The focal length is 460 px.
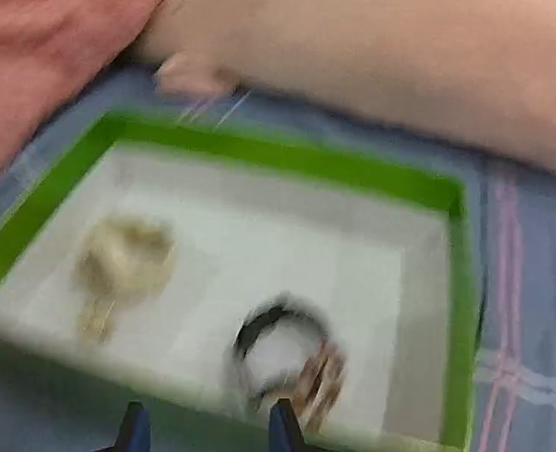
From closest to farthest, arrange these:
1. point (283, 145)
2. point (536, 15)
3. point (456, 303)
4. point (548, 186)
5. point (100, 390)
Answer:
point (100, 390) < point (456, 303) < point (283, 145) < point (536, 15) < point (548, 186)

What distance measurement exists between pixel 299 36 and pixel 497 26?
20.4 cm

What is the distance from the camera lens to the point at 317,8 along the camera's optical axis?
44.8cm

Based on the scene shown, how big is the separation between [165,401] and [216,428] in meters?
0.027

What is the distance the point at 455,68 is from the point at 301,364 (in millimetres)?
320

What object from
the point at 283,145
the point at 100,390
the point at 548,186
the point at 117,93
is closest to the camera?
the point at 100,390

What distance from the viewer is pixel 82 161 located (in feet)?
1.061

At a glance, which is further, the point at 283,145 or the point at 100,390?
the point at 283,145

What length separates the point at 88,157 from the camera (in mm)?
330

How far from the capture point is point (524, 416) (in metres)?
0.259

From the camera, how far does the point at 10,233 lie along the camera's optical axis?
0.252 m

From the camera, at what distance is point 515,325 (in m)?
0.314

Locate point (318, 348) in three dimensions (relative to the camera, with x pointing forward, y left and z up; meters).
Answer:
(0.281, -0.026, -0.075)

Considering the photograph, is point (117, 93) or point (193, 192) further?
point (117, 93)

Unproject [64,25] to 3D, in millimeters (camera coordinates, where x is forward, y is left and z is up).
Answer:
(435, 221, 228)

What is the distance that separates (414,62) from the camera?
0.423 metres

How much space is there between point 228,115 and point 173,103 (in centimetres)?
6.8

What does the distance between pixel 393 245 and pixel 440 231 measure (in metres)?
0.041

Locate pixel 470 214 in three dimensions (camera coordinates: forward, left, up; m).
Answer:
(0.406, -0.179, 0.016)

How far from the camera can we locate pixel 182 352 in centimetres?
27.3

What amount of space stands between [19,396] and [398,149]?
0.406m

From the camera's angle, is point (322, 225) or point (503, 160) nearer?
point (322, 225)

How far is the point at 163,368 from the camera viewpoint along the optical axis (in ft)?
0.863
